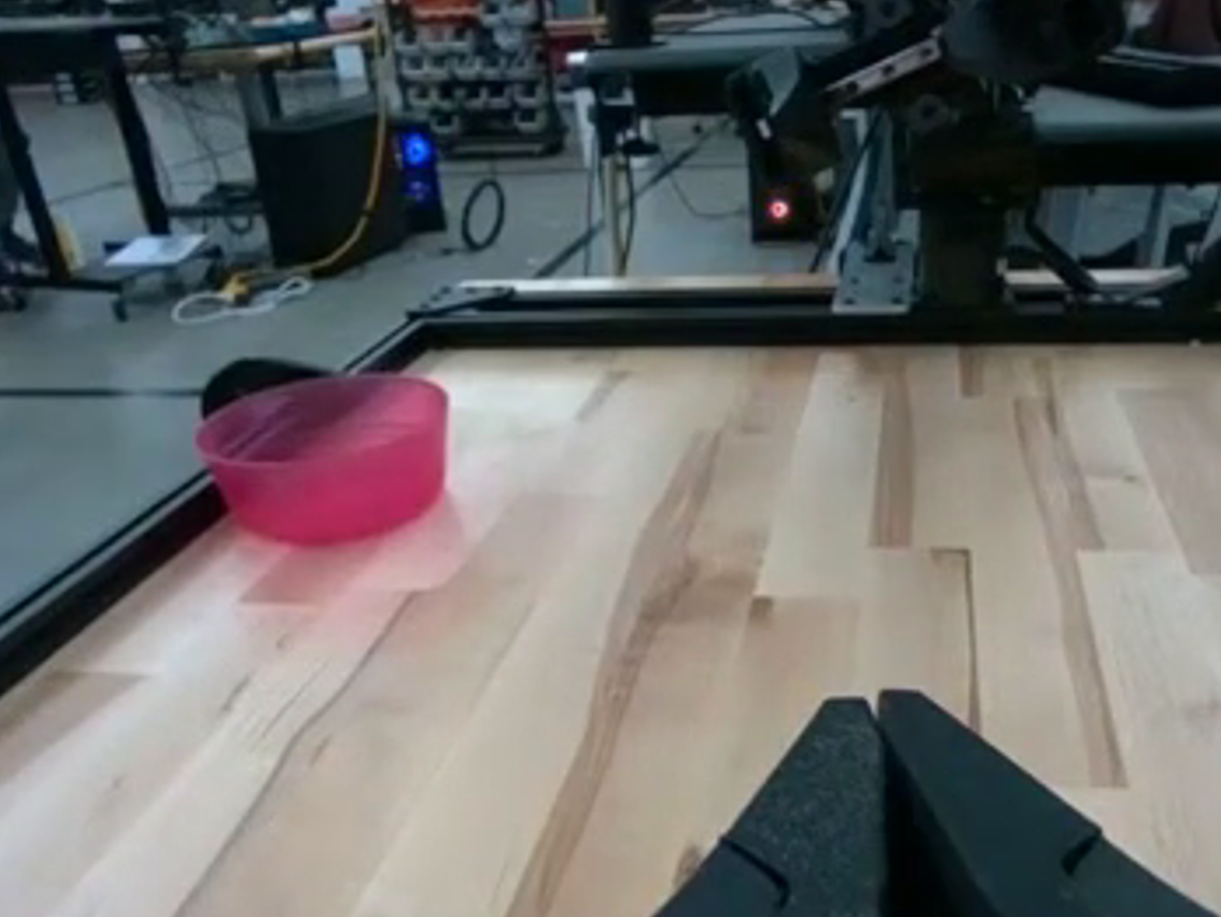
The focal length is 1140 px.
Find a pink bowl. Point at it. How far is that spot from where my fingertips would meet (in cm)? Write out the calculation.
Where the fingertips would meet: pixel (867, 741), depth ≈ 11.0 cm
Pink bowl: pixel (306, 484), depth ≈ 50.8 cm
Forward = object depth - fingertip depth = 50.8 - 11.0 = 39.8 cm
Right of the fingertips ≈ -21.5 cm
Down from the fingertips ≈ -4.5 cm
Straight-line distance = √(forward² + right² + down²) = √(39.8² + (-21.5)² + (-4.5)²) = 45.5 cm
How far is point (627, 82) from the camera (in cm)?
124.3
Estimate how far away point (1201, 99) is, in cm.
122.1
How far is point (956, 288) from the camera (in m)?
0.73
